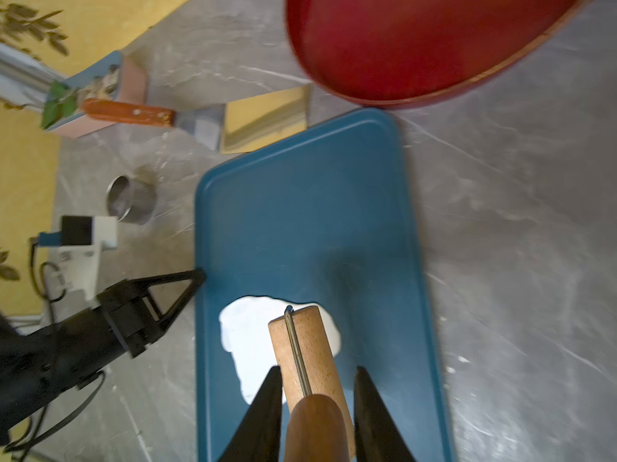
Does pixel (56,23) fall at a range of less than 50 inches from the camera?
yep
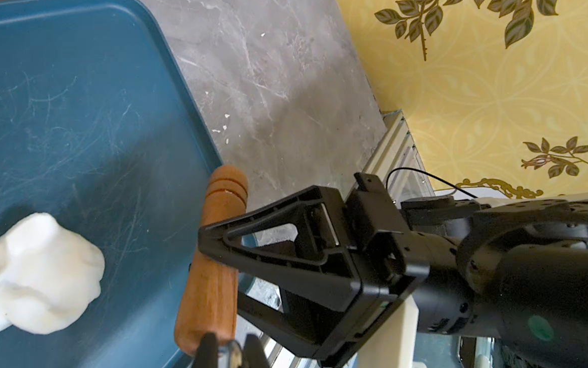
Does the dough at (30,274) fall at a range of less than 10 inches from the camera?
yep
